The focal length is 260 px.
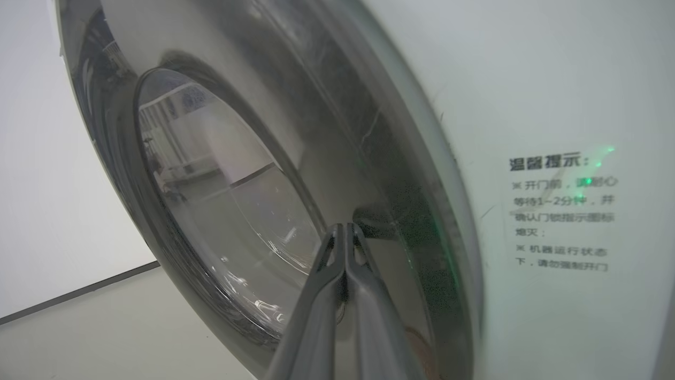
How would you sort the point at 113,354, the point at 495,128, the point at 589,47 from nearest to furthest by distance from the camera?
the point at 589,47
the point at 495,128
the point at 113,354

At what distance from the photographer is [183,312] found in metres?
0.976

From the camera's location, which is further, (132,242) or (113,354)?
(132,242)

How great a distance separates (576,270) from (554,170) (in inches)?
1.56

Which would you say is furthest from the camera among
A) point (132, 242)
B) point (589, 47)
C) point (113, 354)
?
point (132, 242)

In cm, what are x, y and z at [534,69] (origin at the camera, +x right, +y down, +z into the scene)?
(6.0, -3.7, 7.7)

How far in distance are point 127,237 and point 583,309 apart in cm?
155.7

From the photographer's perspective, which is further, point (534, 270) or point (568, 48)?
point (534, 270)

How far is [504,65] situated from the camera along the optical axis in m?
0.081

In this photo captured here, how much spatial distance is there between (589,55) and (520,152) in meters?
0.032

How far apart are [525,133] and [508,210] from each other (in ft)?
0.099

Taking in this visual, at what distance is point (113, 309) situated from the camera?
113.1cm

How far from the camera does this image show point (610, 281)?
8.8cm

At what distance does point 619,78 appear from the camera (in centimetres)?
6.7

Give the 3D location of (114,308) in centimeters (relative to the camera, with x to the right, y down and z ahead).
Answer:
(-100.5, 53.3, 113.7)

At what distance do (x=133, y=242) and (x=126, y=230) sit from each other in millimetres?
68

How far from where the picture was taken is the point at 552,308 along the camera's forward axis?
10.0cm

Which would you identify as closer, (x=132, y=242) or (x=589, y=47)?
(x=589, y=47)

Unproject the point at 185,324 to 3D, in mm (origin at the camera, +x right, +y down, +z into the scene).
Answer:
(-543, 482, 919)

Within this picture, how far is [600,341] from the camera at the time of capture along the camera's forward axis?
95 millimetres

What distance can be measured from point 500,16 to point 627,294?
0.104 metres

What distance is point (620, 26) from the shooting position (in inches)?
2.47

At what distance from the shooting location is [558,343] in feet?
0.341
